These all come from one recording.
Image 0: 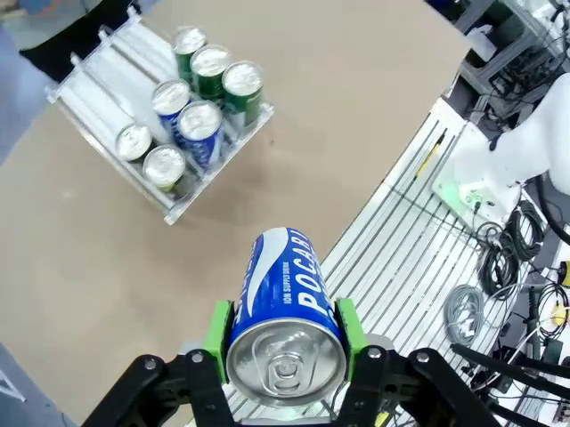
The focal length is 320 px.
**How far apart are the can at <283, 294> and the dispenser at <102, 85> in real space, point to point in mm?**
569 mm

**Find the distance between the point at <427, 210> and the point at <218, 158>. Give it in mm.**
494 mm

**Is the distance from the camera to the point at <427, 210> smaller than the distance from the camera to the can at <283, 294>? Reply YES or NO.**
NO

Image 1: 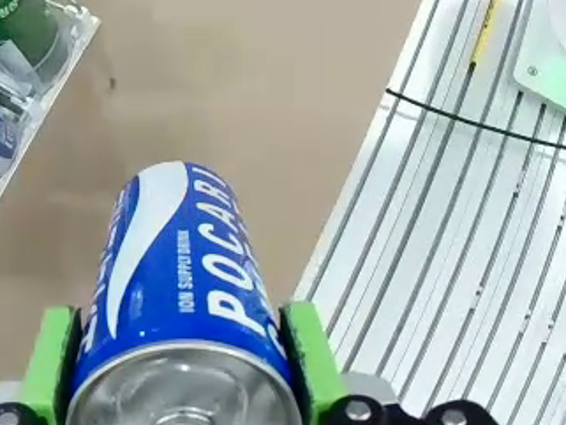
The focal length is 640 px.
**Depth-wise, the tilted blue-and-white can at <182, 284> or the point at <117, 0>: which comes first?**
The tilted blue-and-white can at <182, 284>

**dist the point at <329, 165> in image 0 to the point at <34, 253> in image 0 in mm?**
553 mm

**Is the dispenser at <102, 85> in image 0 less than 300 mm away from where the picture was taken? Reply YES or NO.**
NO

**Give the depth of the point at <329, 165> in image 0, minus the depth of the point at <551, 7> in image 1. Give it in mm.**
-90 mm

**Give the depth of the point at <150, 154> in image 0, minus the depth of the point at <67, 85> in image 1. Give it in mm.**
-75 mm

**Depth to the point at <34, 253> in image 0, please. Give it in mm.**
443 mm

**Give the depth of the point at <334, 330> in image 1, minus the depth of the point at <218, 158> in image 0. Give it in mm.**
105 mm

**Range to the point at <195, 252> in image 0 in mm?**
487 mm

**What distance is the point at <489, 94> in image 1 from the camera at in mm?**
624 mm

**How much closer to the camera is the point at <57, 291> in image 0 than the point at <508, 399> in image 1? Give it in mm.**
141 mm

